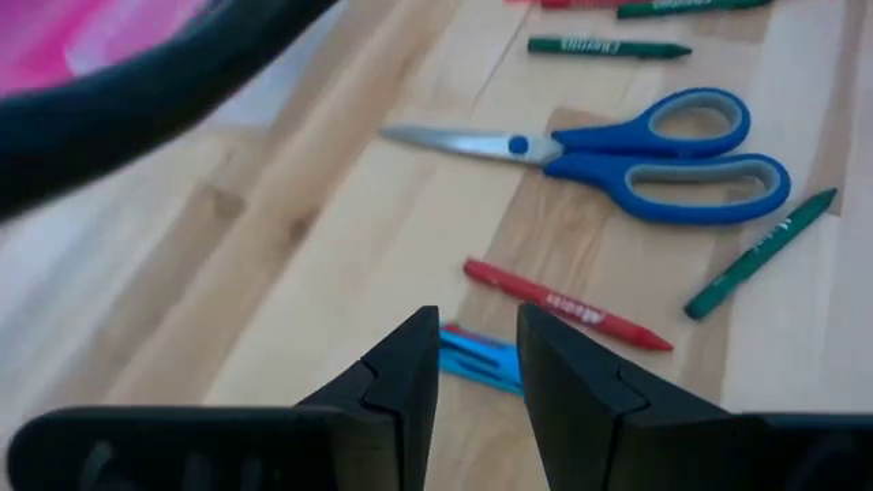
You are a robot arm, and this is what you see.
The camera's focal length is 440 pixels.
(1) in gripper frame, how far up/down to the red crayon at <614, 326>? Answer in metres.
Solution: Move 0.033 m down.
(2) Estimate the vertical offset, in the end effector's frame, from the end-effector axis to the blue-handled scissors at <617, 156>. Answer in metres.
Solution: Go 0.025 m up.
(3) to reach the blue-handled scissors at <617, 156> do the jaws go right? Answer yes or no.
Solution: yes
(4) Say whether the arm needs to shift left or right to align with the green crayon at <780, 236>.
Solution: Easy: right.
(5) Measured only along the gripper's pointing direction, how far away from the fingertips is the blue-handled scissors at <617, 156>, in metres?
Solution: It's 0.118 m.
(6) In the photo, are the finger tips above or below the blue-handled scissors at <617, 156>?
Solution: In the photo, the finger tips are below the blue-handled scissors at <617, 156>.
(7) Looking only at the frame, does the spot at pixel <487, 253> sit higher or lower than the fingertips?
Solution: The spot at pixel <487, 253> is higher in the frame.
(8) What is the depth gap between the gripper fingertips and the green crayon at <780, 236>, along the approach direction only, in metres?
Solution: 0.075 m more.
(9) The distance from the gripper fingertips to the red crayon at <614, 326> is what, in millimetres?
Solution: Roughly 89 mm.
